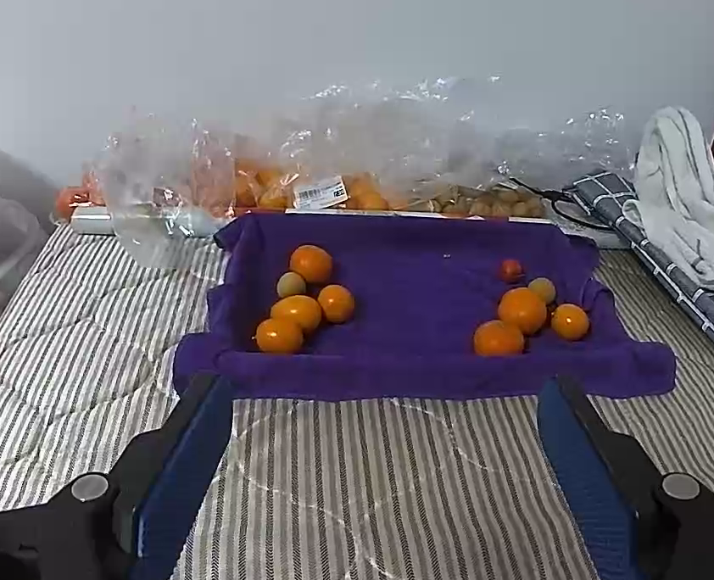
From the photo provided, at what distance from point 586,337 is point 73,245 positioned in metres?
0.532

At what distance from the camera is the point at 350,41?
56.3 cm

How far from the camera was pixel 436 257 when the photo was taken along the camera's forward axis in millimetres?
528

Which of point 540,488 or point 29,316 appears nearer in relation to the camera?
point 540,488

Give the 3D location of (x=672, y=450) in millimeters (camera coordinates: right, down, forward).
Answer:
(241, 131, 339)

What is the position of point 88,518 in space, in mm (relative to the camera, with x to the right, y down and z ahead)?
(-42, 37, 69)

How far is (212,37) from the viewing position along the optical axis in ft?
1.787

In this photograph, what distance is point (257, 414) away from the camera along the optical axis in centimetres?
36.6

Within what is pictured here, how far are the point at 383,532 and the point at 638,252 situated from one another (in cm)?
40.9

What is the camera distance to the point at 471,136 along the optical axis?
583mm

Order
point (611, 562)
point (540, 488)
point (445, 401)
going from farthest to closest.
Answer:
point (445, 401) > point (540, 488) > point (611, 562)

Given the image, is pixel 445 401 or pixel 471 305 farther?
pixel 471 305

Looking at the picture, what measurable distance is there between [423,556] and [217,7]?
0.574 metres

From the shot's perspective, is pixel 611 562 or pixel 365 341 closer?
pixel 611 562

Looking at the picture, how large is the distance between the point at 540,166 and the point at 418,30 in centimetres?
21.6

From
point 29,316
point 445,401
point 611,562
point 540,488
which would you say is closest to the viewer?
point 611,562

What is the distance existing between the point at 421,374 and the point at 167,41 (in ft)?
1.567

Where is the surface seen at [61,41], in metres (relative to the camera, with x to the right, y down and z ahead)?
(-0.374, -0.298, 0.520)

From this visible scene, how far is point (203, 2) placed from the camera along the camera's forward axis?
20.37 inches

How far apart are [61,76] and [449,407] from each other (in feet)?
1.952

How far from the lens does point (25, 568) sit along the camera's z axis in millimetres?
60

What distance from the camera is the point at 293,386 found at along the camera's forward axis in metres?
0.373

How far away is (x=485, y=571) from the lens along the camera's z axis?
10.73 inches
